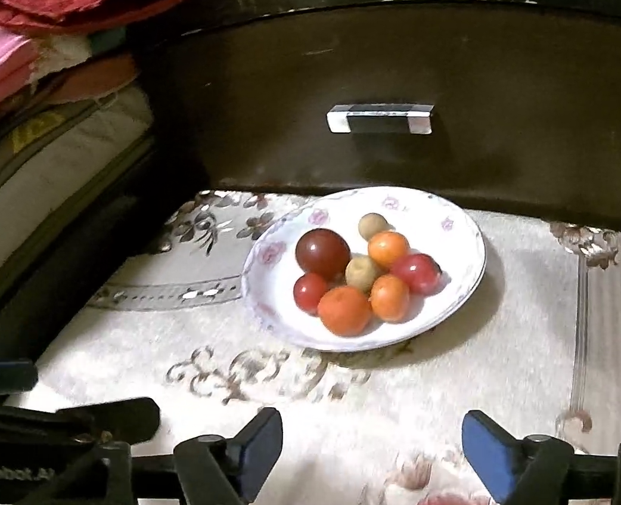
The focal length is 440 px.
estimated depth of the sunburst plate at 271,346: Sunburst plate not found
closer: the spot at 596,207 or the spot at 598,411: The spot at 598,411
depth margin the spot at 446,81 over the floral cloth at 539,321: 5.1 centimeters
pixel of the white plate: 462,243
